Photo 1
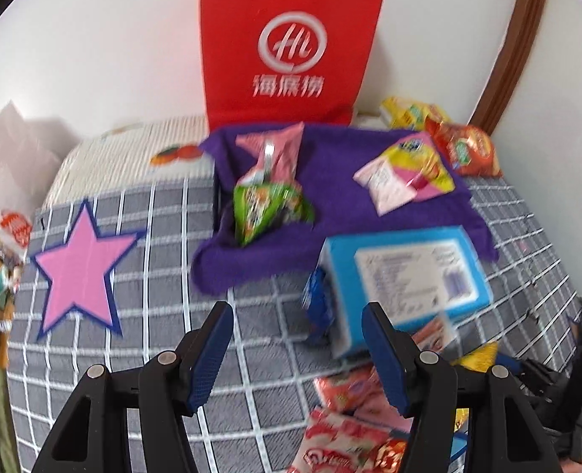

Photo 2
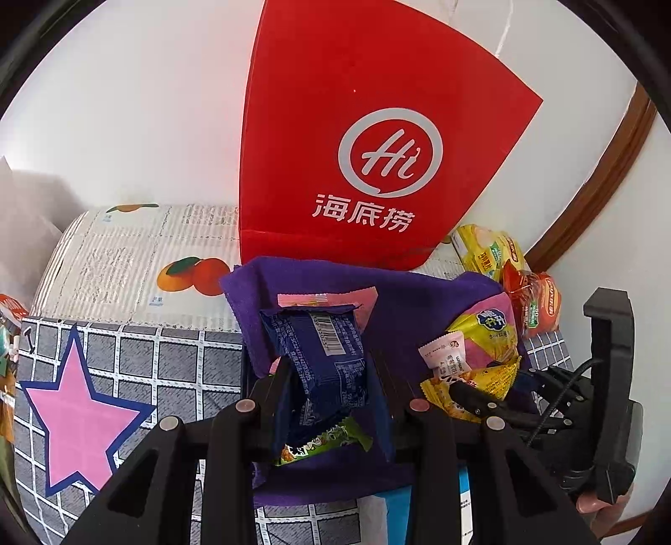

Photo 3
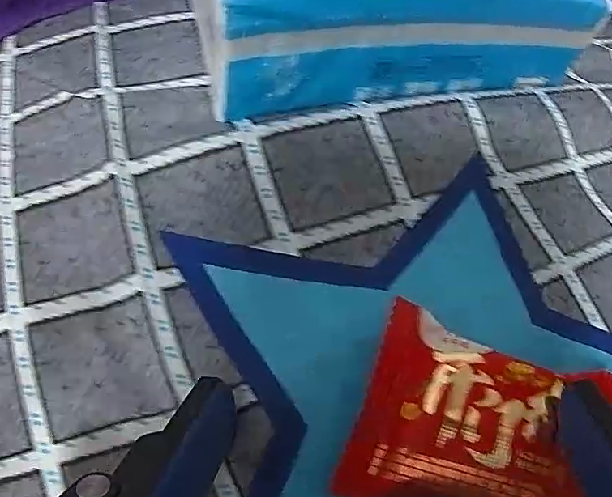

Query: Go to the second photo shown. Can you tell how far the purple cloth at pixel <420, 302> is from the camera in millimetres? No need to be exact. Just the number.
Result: 287
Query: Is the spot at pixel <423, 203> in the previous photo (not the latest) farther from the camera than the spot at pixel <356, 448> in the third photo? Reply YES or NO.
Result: YES.
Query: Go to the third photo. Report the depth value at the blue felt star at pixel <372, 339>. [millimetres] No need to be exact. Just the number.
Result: 137
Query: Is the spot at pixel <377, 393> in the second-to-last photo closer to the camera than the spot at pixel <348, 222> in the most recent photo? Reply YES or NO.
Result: YES.
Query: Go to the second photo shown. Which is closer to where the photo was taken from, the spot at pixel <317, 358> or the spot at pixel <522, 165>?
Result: spot at pixel <317, 358>
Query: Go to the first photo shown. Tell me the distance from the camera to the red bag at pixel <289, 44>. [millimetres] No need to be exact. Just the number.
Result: 257
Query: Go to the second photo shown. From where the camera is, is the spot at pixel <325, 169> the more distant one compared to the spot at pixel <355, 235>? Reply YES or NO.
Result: NO.
